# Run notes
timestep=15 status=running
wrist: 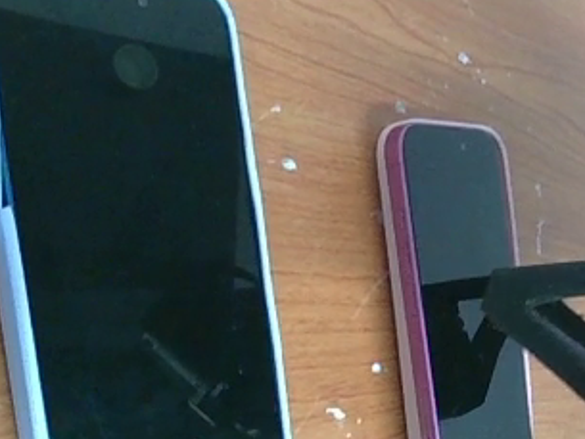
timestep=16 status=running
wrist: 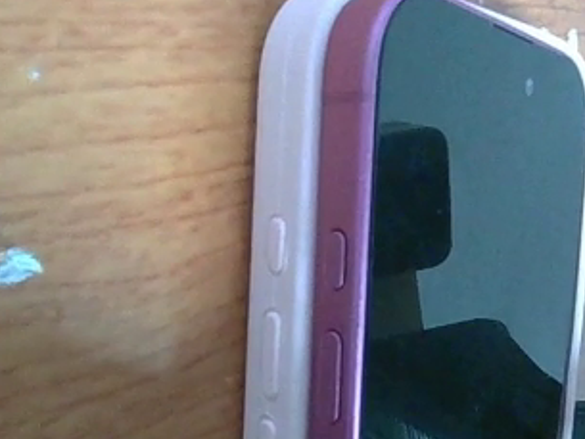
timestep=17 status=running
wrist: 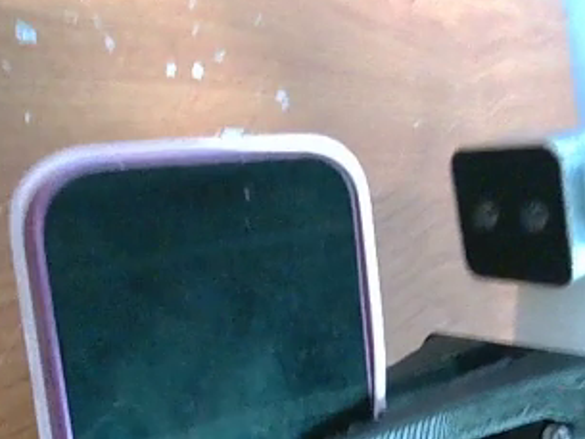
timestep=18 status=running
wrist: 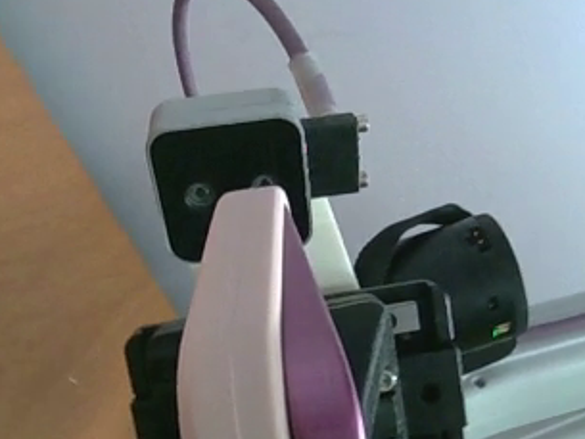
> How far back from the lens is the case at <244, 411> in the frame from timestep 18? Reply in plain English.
The case at <244, 411> in the frame from timestep 18 sits about 0.077 m away.
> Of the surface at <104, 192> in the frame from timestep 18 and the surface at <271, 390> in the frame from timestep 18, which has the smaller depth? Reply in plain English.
The surface at <271, 390> in the frame from timestep 18, it seems.
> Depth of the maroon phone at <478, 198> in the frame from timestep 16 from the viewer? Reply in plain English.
0.109 m or so.
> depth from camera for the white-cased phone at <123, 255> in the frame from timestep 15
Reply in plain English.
The camera is 0.189 m from the white-cased phone at <123, 255> in the frame from timestep 15.
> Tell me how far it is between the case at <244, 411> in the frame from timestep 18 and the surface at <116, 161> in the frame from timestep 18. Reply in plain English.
0.705 m
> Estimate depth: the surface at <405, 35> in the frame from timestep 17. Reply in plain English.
Close to 0.387 m.
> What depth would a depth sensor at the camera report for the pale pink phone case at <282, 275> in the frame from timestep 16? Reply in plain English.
0.096 m.
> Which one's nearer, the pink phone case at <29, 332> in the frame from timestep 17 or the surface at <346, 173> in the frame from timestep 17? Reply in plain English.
The pink phone case at <29, 332> in the frame from timestep 17 is closer.
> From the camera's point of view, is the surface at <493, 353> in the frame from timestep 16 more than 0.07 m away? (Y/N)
Y
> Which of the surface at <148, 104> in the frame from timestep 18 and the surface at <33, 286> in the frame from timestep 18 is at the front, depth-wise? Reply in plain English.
The closer one is the surface at <33, 286> in the frame from timestep 18.
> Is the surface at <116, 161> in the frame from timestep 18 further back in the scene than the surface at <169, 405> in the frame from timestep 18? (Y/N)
Y
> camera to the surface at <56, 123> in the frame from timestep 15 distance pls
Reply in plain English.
0.182 m from the camera.
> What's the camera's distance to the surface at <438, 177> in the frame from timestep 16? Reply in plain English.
The camera is 0.102 m from the surface at <438, 177> in the frame from timestep 16.
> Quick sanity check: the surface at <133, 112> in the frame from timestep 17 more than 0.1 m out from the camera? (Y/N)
Y
